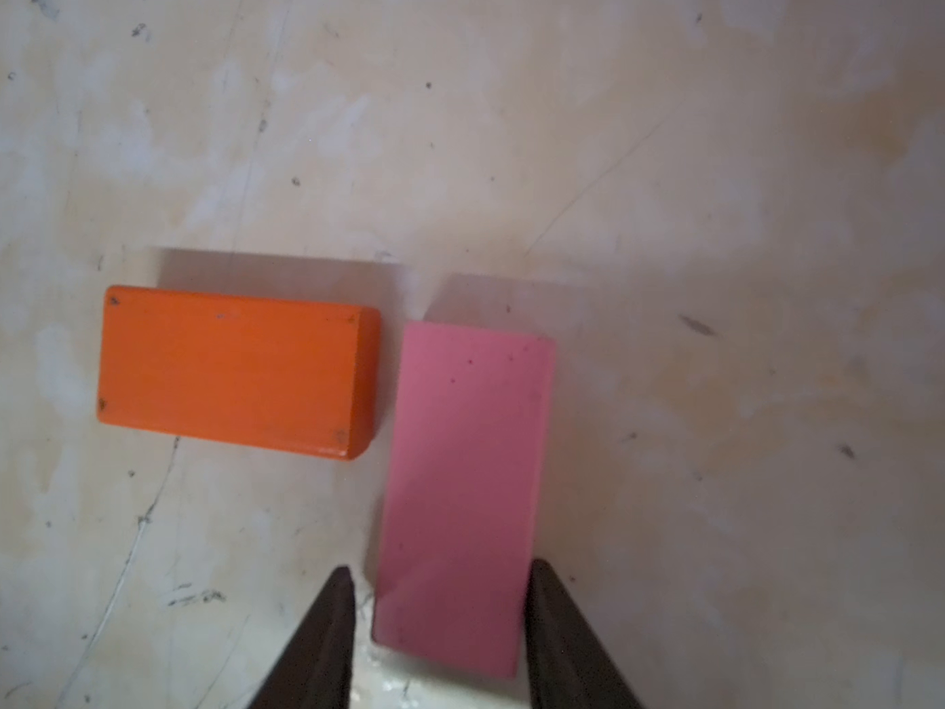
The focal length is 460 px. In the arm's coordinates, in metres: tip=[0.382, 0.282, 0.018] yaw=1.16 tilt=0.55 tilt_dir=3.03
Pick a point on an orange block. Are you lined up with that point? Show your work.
Orange block: pixel (230, 370)
Spot straight below the gripper: (431, 599)
Gap right in the picture ≈ -0.041 m
Gap up in the picture ≈ 0.043 m
Picture right, in the arm's axes = (cos(yaw), sin(yaw)) = (cos(1.16), sin(1.16)) = (0.399, 0.917)
Picture up, in the arm's axes = (-sin(yaw), cos(yaw)) = (-0.917, 0.399)
Move = gap right · picture right + gap up · picture up = -0.041 · (0.399, 0.917) + 0.043 · (-0.917, 0.399) = (-0.056, -0.020) m
Goal = tip + move = (0.382, 0.282) + (-0.056, -0.020) = (0.326, 0.262) m
Length of the move = √((-0.056)² + (-0.020)²) = 0.059 m
Lined up (within 0.02 m)? 0.059 ≥ 0.02, so no
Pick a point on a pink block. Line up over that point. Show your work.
Pink block: pixel (460, 495)
Spot straight below the gripper: (431, 599)
Gap right in the picture ≈ 0.007 m
Gap up in the picture ≈ 0.022 m
Picture right, in the arm's axes = (cos(yaw), sin(yaw)) = (cos(1.16), sin(1.16)) = (0.399, 0.917)
Picture up, in the arm's axes = (-sin(yaw), cos(yaw)) = (-0.917, 0.399)
Move = gap right · picture right + gap up · picture up = 0.007 · (0.399, 0.917) + 0.022 · (-0.917, 0.399) = (-0.017, 0.015) m
Goal = tip + move = (0.382, 0.282) + (-0.017, 0.015) = (0.365, 0.297) m
Length of the move = √((-0.017)² + 0.015²) = 0.023 m
Lined up to begin with (within 0.02 m)? 0.023 ≥ 0.02, so no
